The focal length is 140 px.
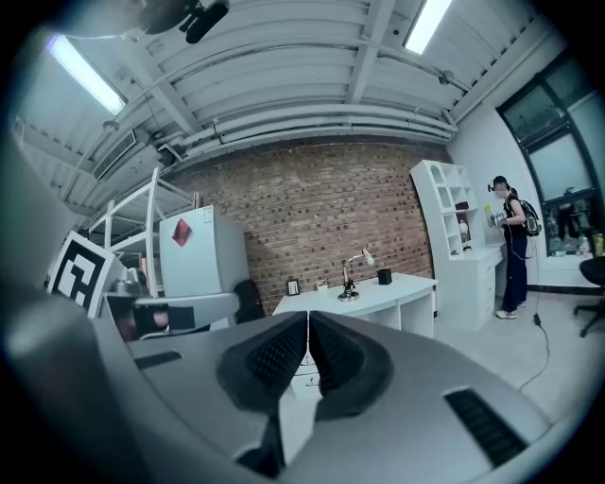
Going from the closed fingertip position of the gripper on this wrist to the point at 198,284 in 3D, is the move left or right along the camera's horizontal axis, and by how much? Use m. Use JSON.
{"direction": "left", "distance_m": 0.673}

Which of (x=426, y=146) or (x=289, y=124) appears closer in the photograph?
(x=289, y=124)

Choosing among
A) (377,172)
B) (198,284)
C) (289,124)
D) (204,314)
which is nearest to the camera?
(204,314)

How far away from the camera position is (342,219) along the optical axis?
1.460 metres

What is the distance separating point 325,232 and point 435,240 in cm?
127.9

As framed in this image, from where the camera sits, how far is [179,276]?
0.751 meters

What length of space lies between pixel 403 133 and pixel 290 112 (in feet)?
5.459

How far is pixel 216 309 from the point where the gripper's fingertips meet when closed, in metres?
0.088

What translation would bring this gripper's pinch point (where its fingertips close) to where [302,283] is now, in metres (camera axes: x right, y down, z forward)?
(-0.026, 0.367, 1.276)

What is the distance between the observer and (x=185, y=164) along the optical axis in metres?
1.500

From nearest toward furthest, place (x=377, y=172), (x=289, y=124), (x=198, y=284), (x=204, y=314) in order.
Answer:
(x=204, y=314)
(x=198, y=284)
(x=289, y=124)
(x=377, y=172)

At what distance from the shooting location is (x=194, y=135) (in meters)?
1.107

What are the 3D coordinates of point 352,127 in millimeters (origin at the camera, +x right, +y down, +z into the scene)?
(557, -1385, 1425)

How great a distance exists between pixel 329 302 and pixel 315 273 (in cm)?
43.5

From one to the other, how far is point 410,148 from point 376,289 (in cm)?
207.5

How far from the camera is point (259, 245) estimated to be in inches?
55.58

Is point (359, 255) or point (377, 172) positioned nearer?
point (359, 255)

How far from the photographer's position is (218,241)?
2.763 feet

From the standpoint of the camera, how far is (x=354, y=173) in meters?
1.522

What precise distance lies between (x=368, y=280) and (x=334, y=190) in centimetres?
100.9

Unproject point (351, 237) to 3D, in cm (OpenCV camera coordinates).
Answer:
(46.5, -3.2, 144.2)

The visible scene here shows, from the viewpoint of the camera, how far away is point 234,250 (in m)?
1.075

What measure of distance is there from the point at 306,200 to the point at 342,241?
56.6cm

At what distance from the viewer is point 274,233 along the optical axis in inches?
56.26

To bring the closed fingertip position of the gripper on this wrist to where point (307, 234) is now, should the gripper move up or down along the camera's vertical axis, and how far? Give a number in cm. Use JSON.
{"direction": "up", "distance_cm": 11.3}

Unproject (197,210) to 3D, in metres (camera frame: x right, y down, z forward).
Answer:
(-0.720, -0.201, 0.798)

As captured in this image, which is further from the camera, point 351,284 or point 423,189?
point 423,189
